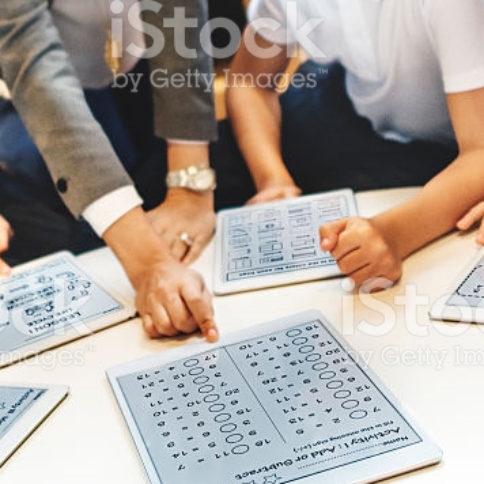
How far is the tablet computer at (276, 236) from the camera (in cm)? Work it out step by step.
Endpoints: (216, 237), (357, 215)
Physical span: about 17.8 cm
Span in the image = sqrt((357 - 216)^2 + (237 - 215)^2) = 143 px
Focal length: about 1050 px
Depth = focal length * physical span / span in the image = 1050 * 17.8 / 143 = 130.7 cm
